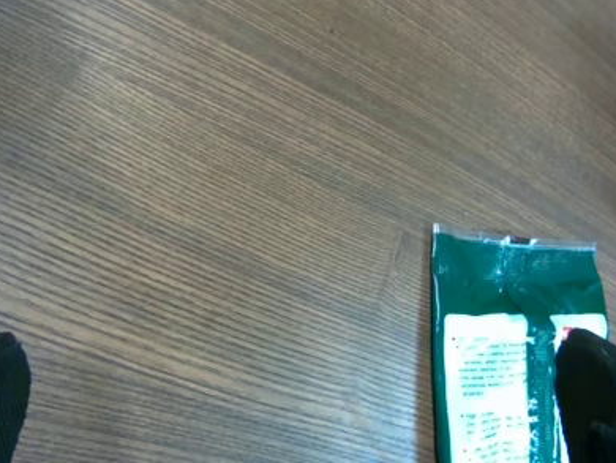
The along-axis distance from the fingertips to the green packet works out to 6.1 inches.
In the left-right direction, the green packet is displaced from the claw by 4.8 inches right.
